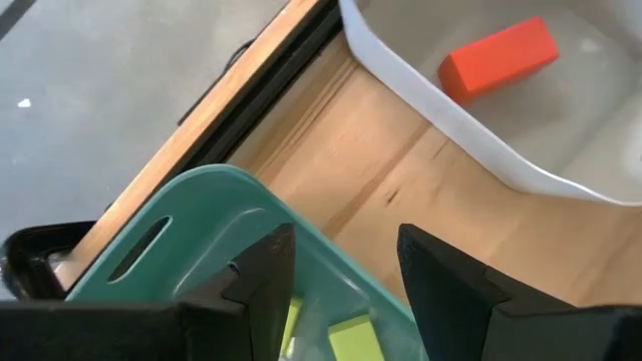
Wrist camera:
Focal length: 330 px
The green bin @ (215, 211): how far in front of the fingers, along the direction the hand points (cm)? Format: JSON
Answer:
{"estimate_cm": 9}
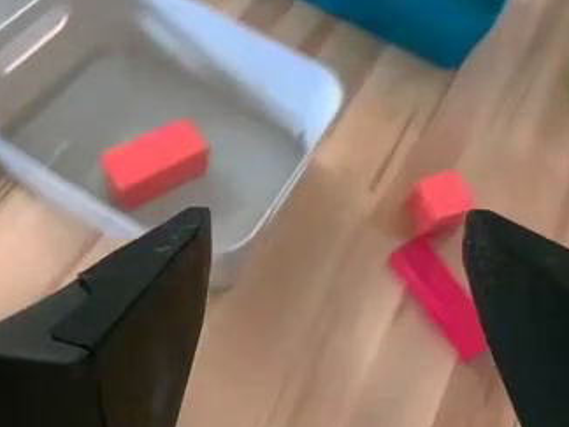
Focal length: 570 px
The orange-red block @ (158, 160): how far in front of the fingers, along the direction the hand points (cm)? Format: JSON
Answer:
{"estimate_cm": 23}
